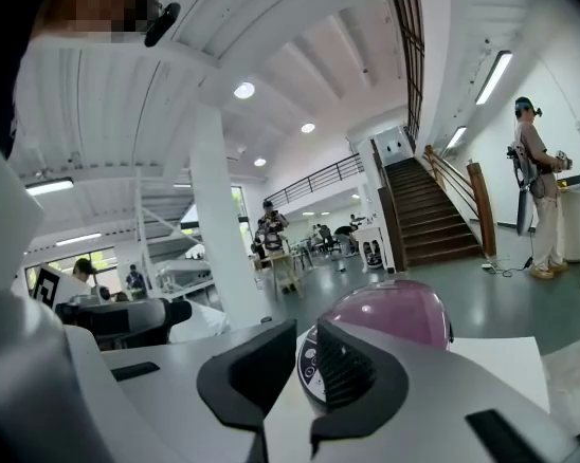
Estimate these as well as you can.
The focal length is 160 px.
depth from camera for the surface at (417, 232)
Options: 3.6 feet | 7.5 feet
7.5 feet
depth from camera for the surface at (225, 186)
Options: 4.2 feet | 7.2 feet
4.2 feet
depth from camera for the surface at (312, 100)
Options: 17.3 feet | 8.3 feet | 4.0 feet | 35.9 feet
17.3 feet
